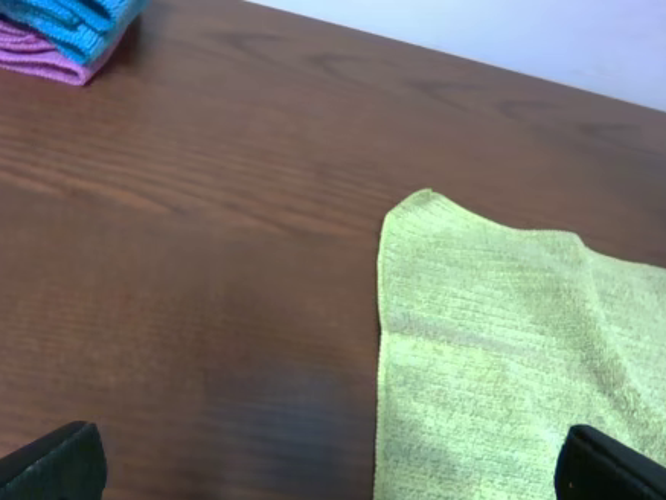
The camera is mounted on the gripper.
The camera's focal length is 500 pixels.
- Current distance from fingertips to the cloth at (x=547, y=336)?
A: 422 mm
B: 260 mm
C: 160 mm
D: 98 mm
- B: 260 mm
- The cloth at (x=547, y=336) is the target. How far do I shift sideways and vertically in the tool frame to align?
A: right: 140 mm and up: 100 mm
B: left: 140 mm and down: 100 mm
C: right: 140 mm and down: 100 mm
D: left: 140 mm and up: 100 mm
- C: right: 140 mm and down: 100 mm
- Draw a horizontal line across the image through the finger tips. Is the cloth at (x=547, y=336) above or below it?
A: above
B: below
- A: above
